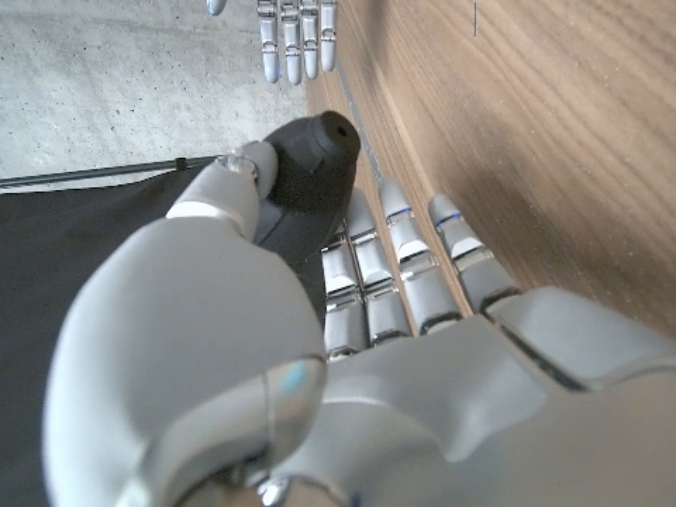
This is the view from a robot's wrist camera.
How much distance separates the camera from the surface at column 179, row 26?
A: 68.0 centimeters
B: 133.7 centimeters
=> A
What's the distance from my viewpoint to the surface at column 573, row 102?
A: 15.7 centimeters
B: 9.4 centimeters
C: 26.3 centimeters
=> A
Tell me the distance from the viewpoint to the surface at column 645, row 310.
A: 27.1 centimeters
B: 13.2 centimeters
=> B
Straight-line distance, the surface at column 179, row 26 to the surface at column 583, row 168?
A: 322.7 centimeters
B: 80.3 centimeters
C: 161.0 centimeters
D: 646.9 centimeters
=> B
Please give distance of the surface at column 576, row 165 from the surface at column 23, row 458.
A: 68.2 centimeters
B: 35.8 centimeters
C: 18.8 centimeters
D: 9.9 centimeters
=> A
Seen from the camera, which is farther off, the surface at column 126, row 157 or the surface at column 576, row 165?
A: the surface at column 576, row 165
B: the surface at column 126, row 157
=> B
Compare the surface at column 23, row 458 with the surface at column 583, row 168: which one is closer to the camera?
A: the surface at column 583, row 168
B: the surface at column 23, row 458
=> A
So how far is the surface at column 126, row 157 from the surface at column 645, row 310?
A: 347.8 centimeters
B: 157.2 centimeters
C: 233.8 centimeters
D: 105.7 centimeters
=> D
